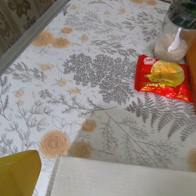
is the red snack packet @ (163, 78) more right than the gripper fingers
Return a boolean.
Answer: true
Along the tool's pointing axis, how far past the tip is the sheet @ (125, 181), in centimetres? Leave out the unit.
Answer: 5.9
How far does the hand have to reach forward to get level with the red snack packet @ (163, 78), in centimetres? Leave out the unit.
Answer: 20.2
